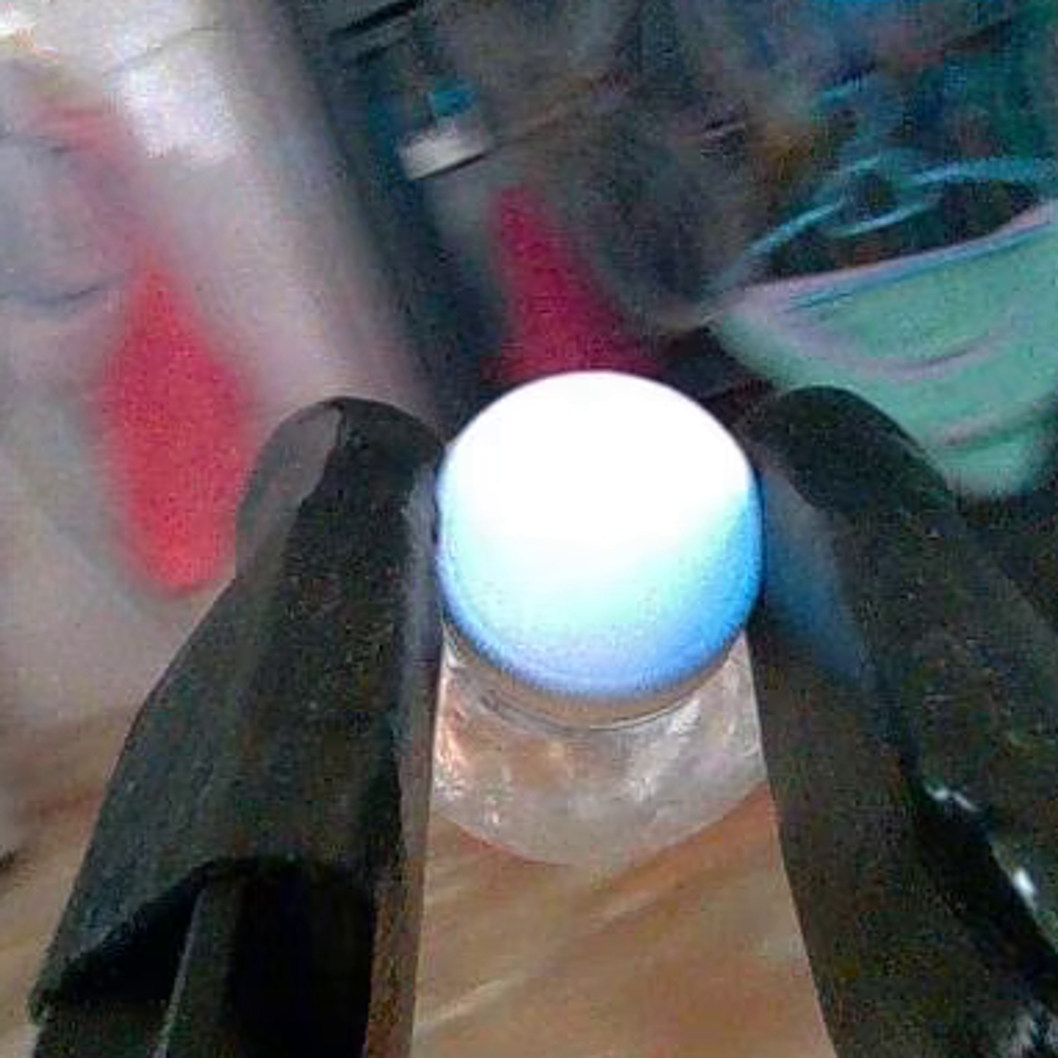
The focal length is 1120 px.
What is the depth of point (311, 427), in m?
0.092
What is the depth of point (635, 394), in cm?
9.3
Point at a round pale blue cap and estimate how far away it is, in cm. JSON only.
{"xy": [596, 497], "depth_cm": 8.8}
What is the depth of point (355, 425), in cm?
9.1
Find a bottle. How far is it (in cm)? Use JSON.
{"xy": [560, 663], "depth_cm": 8.5}
